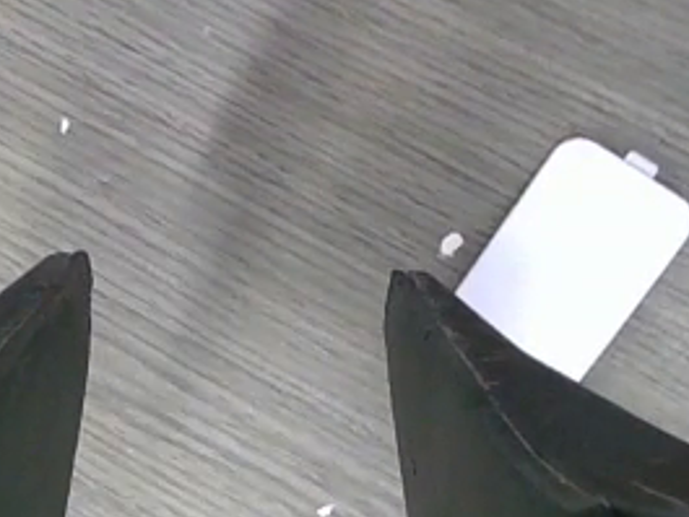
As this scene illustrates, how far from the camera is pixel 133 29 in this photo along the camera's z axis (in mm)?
192

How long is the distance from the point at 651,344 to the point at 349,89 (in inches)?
2.81

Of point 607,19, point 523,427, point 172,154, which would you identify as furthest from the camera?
point 172,154

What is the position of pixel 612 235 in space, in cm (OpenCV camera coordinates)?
(4.7, -0.5, 18.7)

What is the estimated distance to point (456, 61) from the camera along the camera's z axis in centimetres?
18.4

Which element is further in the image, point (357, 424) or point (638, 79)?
point (357, 424)

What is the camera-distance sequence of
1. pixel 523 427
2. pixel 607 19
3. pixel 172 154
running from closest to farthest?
pixel 523 427 → pixel 607 19 → pixel 172 154

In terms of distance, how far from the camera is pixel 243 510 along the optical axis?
8.50 inches

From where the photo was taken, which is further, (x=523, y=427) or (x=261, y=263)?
(x=261, y=263)

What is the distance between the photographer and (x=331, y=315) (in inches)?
7.91

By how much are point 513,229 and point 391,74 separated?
1.42 inches

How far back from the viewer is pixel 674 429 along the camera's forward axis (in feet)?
0.639

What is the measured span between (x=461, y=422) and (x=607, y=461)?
0.019 m

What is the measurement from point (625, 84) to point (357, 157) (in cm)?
4.9

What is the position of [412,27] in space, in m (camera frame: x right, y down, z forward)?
(0.012, -0.042, 0.183)

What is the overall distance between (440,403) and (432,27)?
0.307 feet

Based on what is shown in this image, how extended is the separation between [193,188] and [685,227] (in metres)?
0.091

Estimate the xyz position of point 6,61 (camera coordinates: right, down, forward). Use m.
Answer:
(-0.068, -0.040, 0.199)

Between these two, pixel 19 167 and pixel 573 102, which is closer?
pixel 573 102

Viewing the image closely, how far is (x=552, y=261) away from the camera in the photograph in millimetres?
190

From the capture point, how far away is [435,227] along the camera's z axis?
0.192 meters

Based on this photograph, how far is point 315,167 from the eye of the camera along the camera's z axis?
0.635ft

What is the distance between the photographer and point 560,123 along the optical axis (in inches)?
7.22
